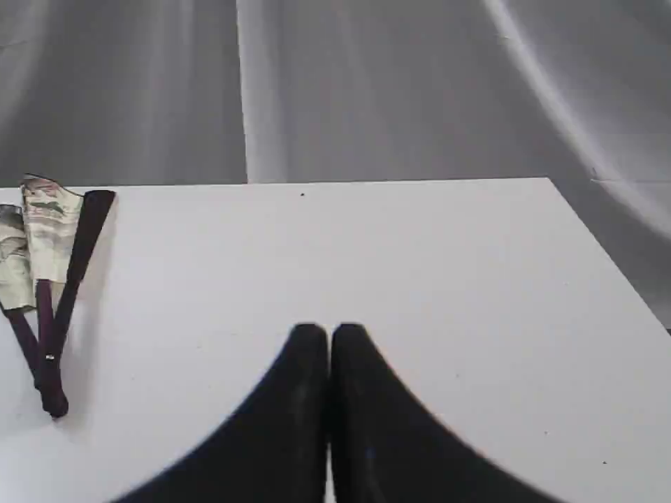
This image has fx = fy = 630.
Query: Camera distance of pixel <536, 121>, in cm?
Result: 141.5 cm
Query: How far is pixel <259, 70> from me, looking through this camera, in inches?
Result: 54.0 in
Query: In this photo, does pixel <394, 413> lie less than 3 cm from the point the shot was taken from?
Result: no
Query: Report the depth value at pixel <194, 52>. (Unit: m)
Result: 1.360 m
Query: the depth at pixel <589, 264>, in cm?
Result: 52.9 cm
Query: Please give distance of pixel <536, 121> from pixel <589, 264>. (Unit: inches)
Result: 38.0 in
